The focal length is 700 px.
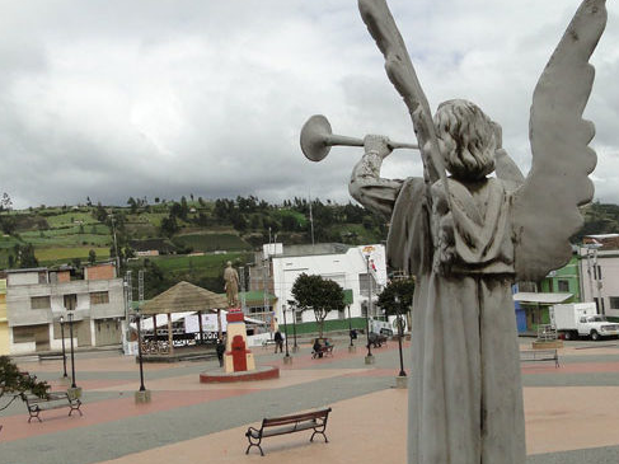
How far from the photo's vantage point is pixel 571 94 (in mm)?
2905

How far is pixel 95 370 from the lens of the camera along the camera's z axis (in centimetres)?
3215

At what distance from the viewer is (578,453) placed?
10.8m

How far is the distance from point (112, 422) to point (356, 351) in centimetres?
1812

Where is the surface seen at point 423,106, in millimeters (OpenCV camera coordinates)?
(433, -475, 2622)

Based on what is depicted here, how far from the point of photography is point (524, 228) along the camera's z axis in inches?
117

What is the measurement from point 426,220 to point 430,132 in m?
0.48

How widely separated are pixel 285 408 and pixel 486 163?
15.6 m

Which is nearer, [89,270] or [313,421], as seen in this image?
[313,421]

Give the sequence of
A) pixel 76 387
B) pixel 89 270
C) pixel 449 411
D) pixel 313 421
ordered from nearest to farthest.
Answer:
pixel 449 411, pixel 313 421, pixel 76 387, pixel 89 270

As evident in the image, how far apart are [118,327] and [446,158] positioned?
166ft

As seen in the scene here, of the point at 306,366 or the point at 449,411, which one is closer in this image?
the point at 449,411

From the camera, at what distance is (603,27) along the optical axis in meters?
2.83

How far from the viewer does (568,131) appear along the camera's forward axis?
293 centimetres

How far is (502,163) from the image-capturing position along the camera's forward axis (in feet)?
11.1

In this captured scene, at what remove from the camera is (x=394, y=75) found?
264 centimetres

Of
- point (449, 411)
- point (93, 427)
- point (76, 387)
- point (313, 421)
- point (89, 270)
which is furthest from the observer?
point (89, 270)

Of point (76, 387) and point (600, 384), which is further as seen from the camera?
point (76, 387)

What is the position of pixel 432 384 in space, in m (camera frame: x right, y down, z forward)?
(0.51, 0.63, 2.87)

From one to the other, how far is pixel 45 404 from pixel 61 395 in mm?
1359

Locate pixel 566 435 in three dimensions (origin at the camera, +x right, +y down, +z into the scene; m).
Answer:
(4.59, 3.64, 12.31)

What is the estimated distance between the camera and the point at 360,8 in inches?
105

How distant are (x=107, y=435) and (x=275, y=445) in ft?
14.7
